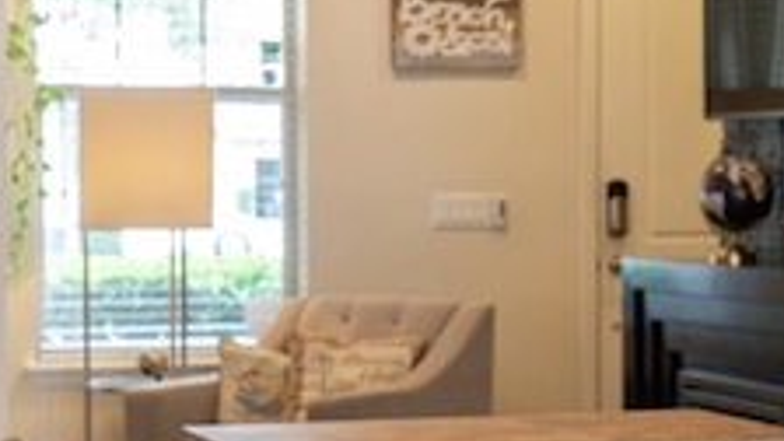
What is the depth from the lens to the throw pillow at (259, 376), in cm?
702.0
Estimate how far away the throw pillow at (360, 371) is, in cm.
700.0
